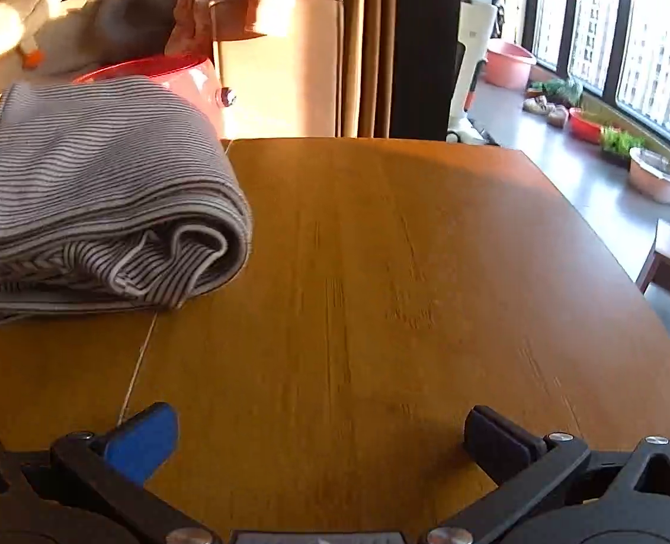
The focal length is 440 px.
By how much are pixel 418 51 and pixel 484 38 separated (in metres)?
0.496

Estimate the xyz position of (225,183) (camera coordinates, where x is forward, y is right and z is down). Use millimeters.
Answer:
(192, -49, -40)

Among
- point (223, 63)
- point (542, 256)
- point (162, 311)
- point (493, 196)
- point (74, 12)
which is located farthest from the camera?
point (74, 12)

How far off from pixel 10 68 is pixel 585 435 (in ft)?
5.886

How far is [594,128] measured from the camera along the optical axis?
2049 mm

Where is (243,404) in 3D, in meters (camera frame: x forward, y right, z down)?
(0.157, -0.034, 0.049)

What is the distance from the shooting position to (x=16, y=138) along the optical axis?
0.197 m

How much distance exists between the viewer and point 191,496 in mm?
125

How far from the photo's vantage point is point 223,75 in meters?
0.748

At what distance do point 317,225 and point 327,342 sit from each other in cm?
9.4

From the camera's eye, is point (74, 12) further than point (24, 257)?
Yes

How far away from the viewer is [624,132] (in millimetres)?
2021

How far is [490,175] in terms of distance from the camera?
0.330 meters

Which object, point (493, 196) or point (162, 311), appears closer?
point (162, 311)

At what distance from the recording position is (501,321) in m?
0.199

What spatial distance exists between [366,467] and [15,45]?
171.3 cm

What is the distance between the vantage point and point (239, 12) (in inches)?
26.90

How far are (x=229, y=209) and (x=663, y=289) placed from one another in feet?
3.751

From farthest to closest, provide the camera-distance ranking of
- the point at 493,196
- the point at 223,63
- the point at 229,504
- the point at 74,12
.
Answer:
the point at 74,12 > the point at 223,63 > the point at 493,196 > the point at 229,504

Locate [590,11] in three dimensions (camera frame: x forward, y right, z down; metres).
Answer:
(2.292, 1.776, -1.846)

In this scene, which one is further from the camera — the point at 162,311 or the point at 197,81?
the point at 197,81

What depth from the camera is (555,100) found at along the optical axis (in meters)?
2.561

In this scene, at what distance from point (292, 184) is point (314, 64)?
562mm
